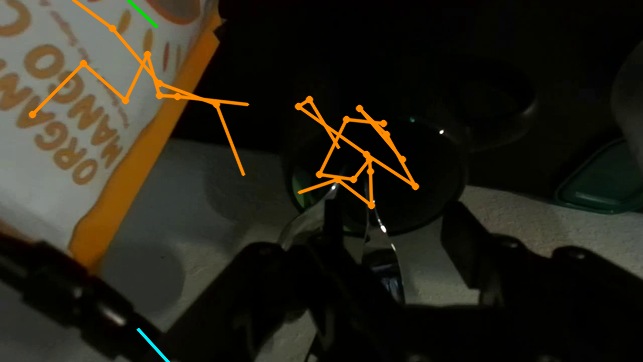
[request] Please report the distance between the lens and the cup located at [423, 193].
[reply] 0.192 m
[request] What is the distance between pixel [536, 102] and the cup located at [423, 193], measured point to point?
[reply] 0.070 m
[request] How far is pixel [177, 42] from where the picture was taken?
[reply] 0.147 m
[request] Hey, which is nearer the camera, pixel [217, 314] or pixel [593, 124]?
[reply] pixel [217, 314]
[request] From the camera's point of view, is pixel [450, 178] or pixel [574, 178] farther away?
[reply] pixel [574, 178]
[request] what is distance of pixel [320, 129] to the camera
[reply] 0.163 m
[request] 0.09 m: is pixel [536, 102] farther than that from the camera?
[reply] yes
